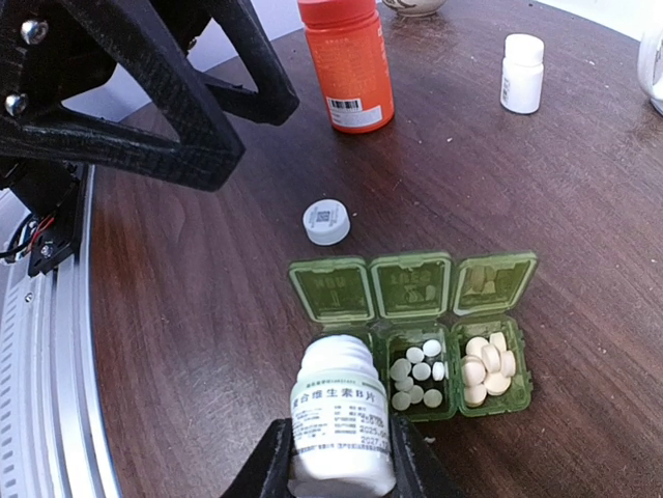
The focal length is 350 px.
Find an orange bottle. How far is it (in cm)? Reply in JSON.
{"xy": [344, 28], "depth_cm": 19.3}
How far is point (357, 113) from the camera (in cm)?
24.3
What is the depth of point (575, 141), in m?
0.213
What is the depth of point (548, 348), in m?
0.139
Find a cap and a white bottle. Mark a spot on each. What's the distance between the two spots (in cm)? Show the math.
Cap: pixel (325, 217), depth ≈ 20.0 cm
White bottle: pixel (523, 49), depth ≈ 20.2 cm
Gap across the image ≈ 18.9 cm
Depth gap = 20.2 - 20.0 = 0.2 cm
Total distance = √(gap across the image² + depth gap²) = √(18.9² + 0.2²) = 18.9 cm
